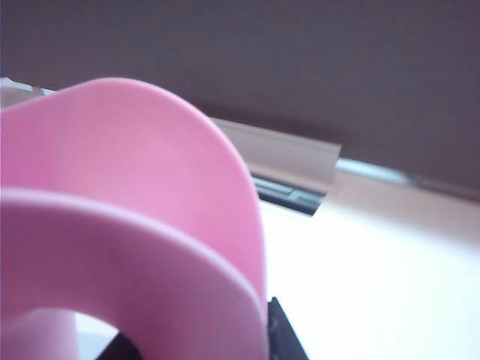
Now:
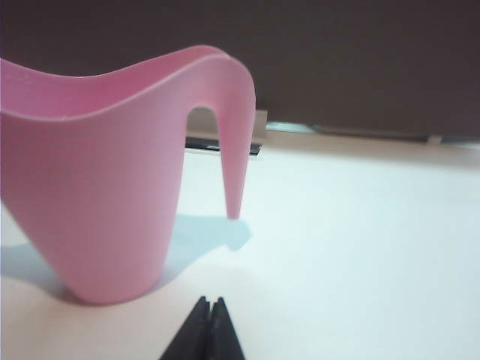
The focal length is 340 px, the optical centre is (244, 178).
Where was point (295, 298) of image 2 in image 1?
out of view
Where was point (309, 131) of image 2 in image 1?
[400, 181]
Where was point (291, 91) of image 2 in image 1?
[380, 122]
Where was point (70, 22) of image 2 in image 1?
[106, 11]
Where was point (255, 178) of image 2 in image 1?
[303, 262]
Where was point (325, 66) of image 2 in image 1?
[441, 91]
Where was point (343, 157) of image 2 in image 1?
[454, 238]
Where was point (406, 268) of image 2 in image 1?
out of view
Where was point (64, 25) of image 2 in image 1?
[99, 14]
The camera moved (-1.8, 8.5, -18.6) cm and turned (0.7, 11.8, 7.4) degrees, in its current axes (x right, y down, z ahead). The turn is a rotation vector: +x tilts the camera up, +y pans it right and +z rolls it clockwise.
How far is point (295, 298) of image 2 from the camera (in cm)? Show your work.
Same point in image 1: out of view, so can't triangulate
Estimated depth ≈ 31.9 cm
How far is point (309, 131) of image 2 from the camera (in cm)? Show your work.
Same point in image 1: (400, 181)
Lens distortion: small
With the camera's turn undone = (400, 181) rotated by (-0.7, -11.8, -7.4) degrees = (321, 170)
Disparity in y = 170 - 131 = 39 px
Pixels from centre = 170 - 178 = -8 px
Depth = (focal length · move down - pixels from centre · move ahead) / disparity = (340 · 8.5 - (-8) · (-18.6)) / 39 = (2890 - 148.8) / 39 = 2741.2 / 39 = 70.3 cm
